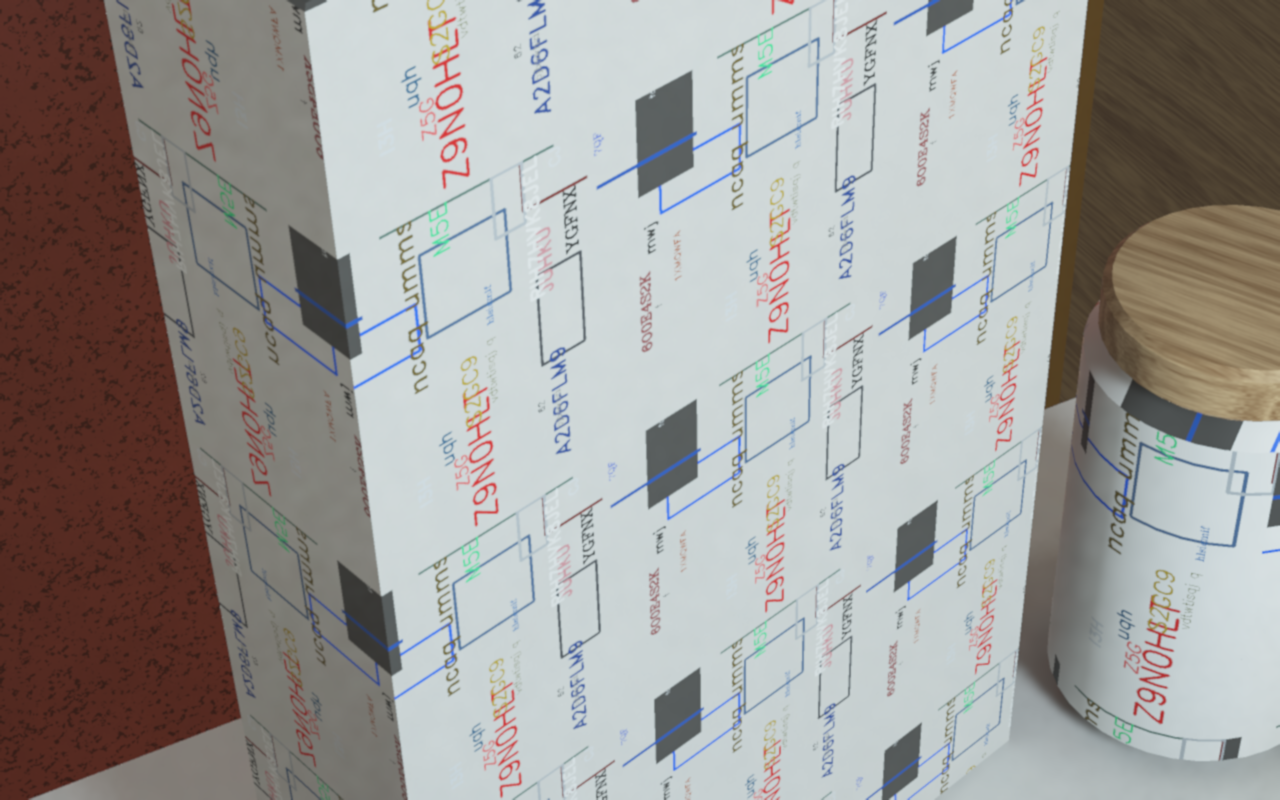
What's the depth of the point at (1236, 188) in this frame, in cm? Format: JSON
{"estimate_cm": 237.9}
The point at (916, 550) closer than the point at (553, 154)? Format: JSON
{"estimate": false}
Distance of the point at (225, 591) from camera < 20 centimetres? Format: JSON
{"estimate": false}
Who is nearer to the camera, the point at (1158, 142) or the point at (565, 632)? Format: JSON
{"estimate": "point at (565, 632)"}
